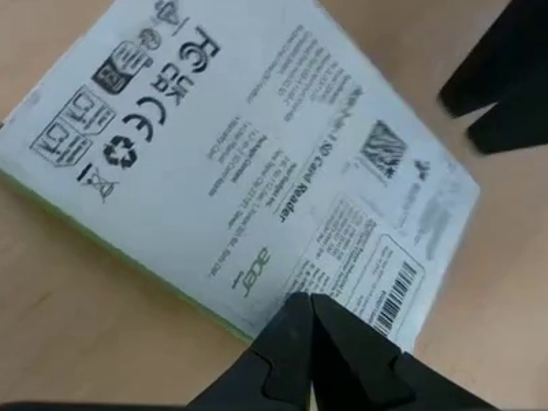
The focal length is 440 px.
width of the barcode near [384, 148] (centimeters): 1.3
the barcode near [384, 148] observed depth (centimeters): 12.6
